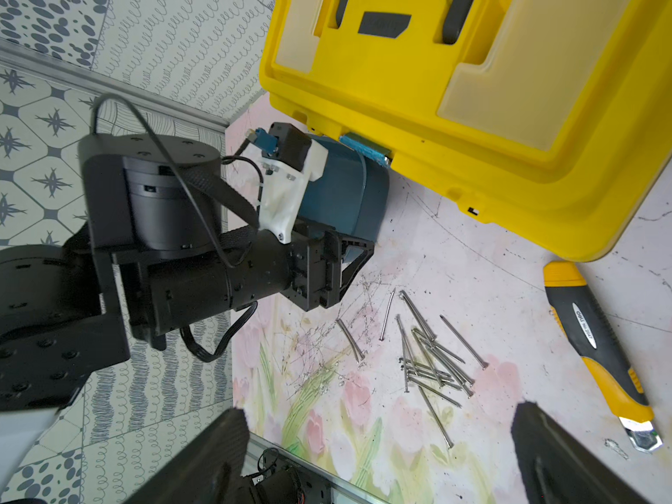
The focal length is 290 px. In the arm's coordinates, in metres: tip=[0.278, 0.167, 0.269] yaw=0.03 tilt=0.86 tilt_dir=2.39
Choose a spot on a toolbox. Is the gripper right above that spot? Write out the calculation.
Toolbox: at (533, 105)
Spot straight below the gripper: (543, 331)
Offset right in the image ~ 0.035 m (measured parallel to the ground, though from here the point appears left of the landing spot)
Offset up in the image ~ 0.122 m
Image right, in the arm's axes = (cos(yaw), sin(yaw)) = (cos(0.03), sin(0.03)) = (1.000, 0.030)
Image up, in the arm's axes = (-sin(yaw), cos(yaw)) = (-0.030, 1.000)
Move = offset right * image right + offset up * image up = 0.035 * (1.000, 0.030) + 0.122 * (-0.030, 1.000) = (0.031, 0.123) m
New position = tip + move = (0.278, 0.167) + (0.031, 0.123) = (0.309, 0.290) m
Distance to move = sqrt(0.031**2 + 0.123**2) = 0.127 m
Lined up (within 0.02 m)? 0.127 >= 0.02, so no
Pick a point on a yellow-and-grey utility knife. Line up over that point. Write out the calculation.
Yellow-and-grey utility knife: at (579, 316)
Spot straight below the gripper: (543, 331)
Offset right in the image ~ 0.033 m
Offset up in the image ~ 0.018 m
Image right, in the arm's axes = (cos(yaw), sin(yaw)) = (cos(0.03), sin(0.03)) = (1.000, 0.030)
Image up, in the arm's axes = (-sin(yaw), cos(yaw)) = (-0.030, 1.000)
Move = offset right * image right + offset up * image up = 0.033 * (1.000, 0.030) + 0.018 * (-0.030, 1.000) = (0.032, 0.019) m
New position = tip + move = (0.278, 0.167) + (0.032, 0.019) = (0.310, 0.186) m
Distance to move = sqrt(0.032**2 + 0.019**2) = 0.037 m
Lined up before moving (within 0.02 m)? 0.037 >= 0.02, so no
